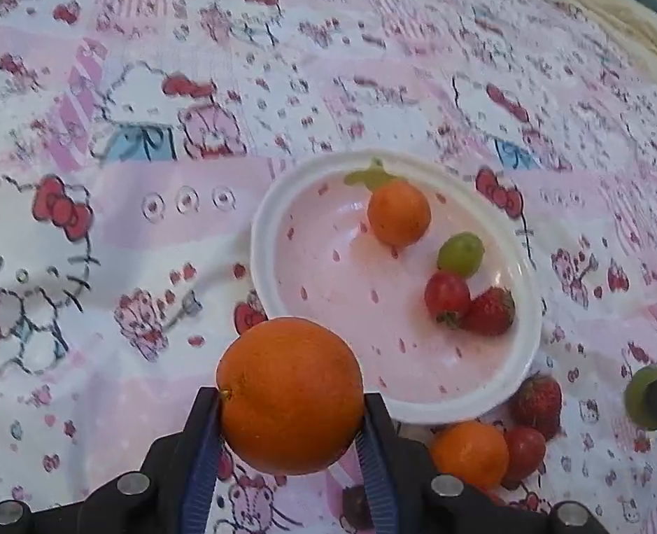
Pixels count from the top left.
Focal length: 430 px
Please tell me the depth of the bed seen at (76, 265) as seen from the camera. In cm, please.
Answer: I'd say 21.5 cm.
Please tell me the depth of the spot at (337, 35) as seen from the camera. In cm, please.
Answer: I'd say 42.6 cm.
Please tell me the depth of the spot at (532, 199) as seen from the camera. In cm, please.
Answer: I'd say 34.2 cm.
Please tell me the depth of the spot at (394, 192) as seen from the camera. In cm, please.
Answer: I'd say 27.7 cm.
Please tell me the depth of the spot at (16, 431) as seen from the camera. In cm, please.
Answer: I'd say 15.0 cm.
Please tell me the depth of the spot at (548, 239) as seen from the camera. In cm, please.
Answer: I'd say 33.1 cm.
